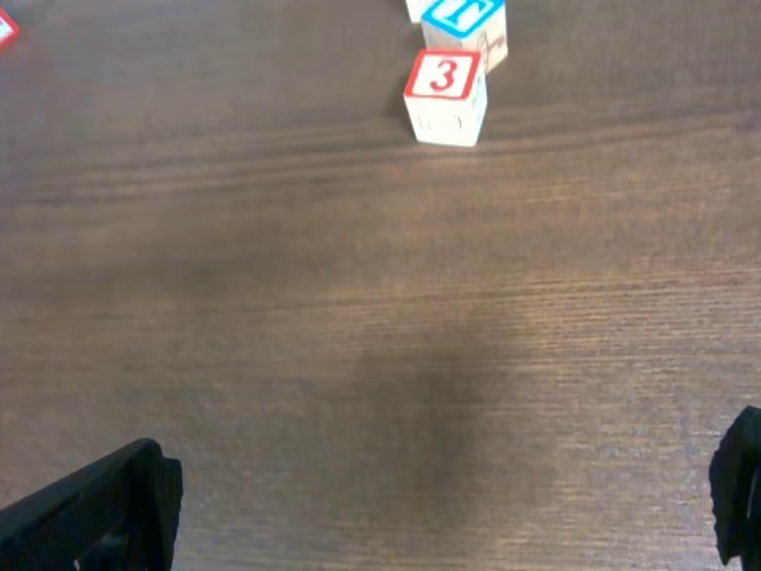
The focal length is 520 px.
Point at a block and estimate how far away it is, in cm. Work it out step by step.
Pixel: (444, 94)
Endpoints: (444, 143), (448, 52)
Size in the image = √((448 - 444)² + (143 - 52)²) = 91 px
Actual size ≈ 4.1 cm
Distance = focal length × actual size / size in the image = 520 × 4.1 / 91 = 23.4 cm
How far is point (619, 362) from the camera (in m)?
0.19
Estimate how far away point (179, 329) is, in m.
0.24
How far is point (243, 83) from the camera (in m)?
0.30
